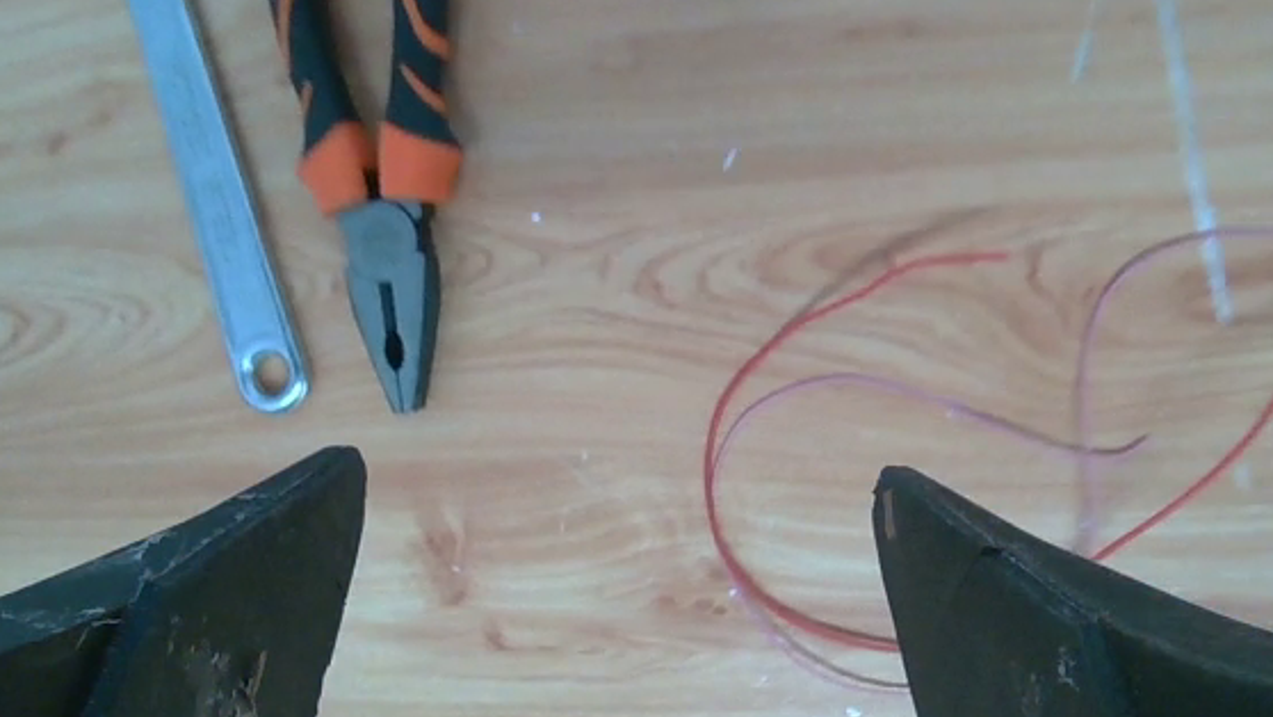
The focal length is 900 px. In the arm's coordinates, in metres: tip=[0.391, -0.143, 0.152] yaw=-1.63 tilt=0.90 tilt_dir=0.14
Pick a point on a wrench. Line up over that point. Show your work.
Wrench: at (190, 154)
Spot straight below the gripper: (719, 428)
Offset right in the image ≈ -0.183 m
Offset up in the image ≈ 0.087 m
Image right, in the arm's axes = (cos(yaw), sin(yaw)) = (cos(-1.63), sin(-1.63)) = (-0.059, -0.998)
Image up, in the arm's axes = (-sin(yaw), cos(yaw)) = (0.998, -0.059)
Move = offset right × image right + offset up × image up = -0.183 × (-0.059, -0.998) + 0.087 × (0.998, -0.059) = (0.098, 0.178) m
Target = tip + move = (0.391, -0.143) + (0.098, 0.178) = (0.489, 0.035) m
Distance to move = √(0.098² + 0.178²) = 0.203 m
Lined up to begin with (within 0.02 m)? 0.203 ≥ 0.02, so no
